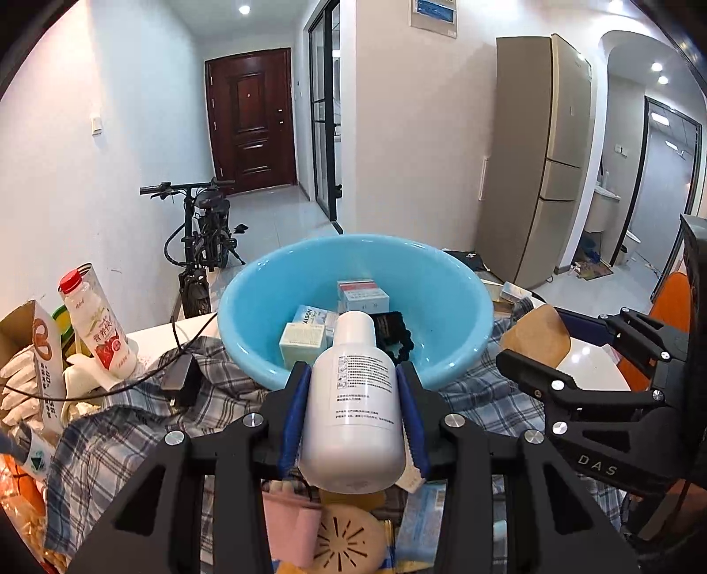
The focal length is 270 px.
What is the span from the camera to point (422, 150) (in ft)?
4.542

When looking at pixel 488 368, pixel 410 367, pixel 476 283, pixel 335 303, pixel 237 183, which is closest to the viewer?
pixel 410 367

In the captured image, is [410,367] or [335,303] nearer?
[410,367]

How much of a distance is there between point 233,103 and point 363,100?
2806mm

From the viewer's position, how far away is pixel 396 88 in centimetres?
111.5

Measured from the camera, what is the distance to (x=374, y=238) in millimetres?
412

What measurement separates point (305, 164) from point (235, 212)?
1.076 m

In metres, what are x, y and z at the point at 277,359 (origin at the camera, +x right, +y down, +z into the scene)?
(-0.097, 0.078, 0.334)

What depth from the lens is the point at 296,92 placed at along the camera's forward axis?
269.3 centimetres

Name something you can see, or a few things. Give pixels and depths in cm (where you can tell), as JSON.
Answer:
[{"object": "milk bottle", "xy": [100, 322]}, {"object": "dark door", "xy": [252, 120], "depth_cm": 296.0}, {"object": "white bottle", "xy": [353, 397], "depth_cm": 9.0}]

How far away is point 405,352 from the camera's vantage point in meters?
0.345

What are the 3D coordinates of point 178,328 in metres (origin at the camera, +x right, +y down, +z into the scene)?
(-0.314, 0.053, 0.414)

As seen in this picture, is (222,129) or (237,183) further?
(237,183)

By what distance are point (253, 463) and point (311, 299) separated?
354 mm

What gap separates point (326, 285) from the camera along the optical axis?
0.419 m

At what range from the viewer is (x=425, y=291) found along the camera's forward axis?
379 millimetres

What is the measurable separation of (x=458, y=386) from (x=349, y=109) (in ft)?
4.823

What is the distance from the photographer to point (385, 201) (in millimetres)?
1528
